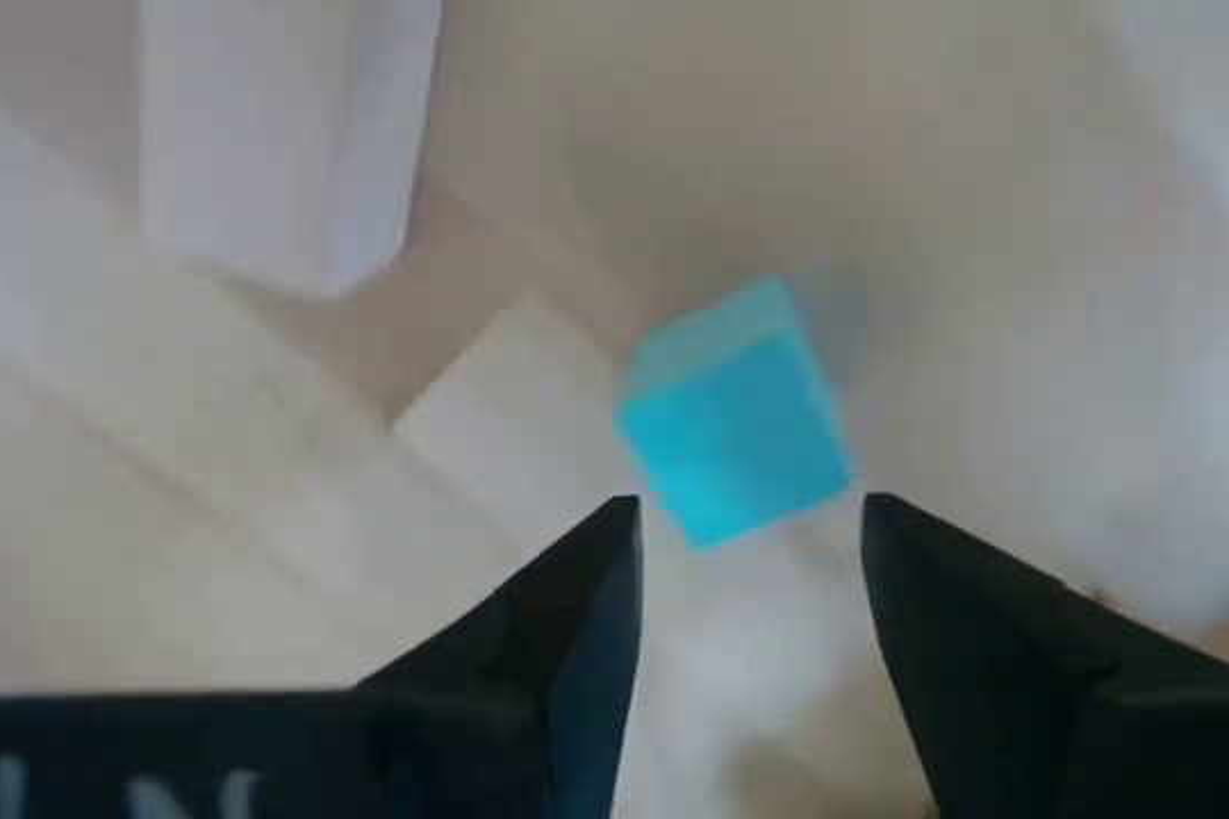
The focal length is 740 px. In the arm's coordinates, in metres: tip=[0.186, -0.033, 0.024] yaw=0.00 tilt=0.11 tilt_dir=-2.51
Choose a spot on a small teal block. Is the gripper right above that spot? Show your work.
Small teal block: at (738, 444)
Going straight down, the gripper lands at: (756, 525)
Offset right in the picture ≈ -0.003 m
Offset up in the picture ≈ 0.012 m
Picture right, in the arm's axes = (cos(yaw), sin(yaw)) = (cos(0.00), sin(0.00)) = (1.000, 0.000)
Picture up, in the arm's axes = (-sin(yaw), cos(yaw)) = (0.000, 1.000)
Move = offset right · picture right + offset up · picture up = -0.003 · (1.000, 0.000) + 0.012 · (0.000, 1.000) = (-0.003, 0.012) m
New position = tip + move = (0.186, -0.033) + (-0.003, 0.012) = (0.183, -0.021) m
Length of the move = √((-0.003)² + 0.012²) = 0.012 m
Lined up (within 0.02 m)? 0.012 < 0.02, so yes
